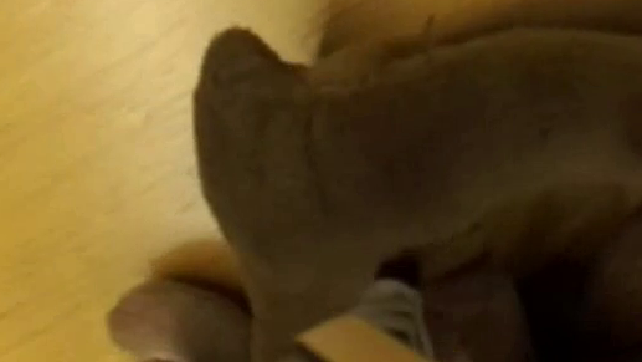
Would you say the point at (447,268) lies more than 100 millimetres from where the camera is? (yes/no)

Yes

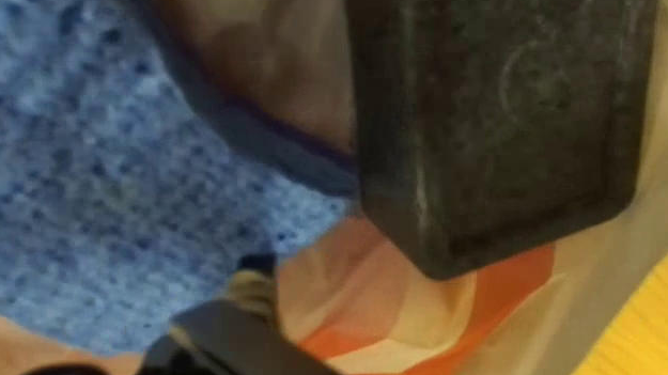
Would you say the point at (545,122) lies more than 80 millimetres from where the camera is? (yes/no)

Yes

